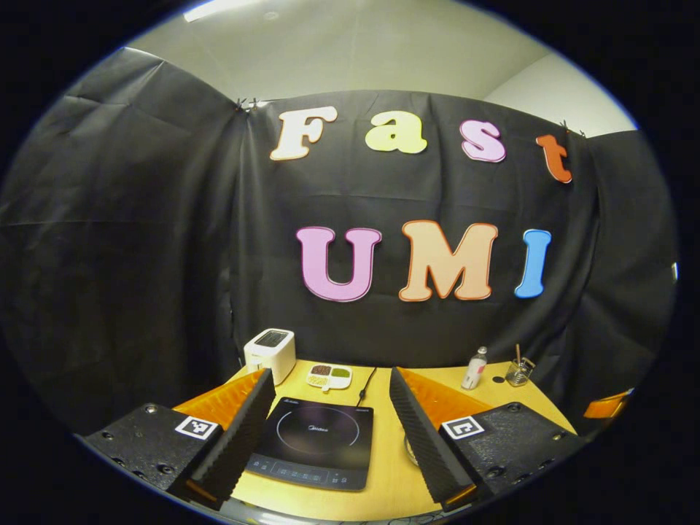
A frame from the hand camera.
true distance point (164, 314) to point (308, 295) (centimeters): 49.9
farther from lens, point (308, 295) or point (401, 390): point (308, 295)
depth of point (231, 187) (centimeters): 84.7
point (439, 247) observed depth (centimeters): 71.2
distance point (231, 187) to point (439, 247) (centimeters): 85.3
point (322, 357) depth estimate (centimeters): 80.8
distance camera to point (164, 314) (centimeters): 52.9
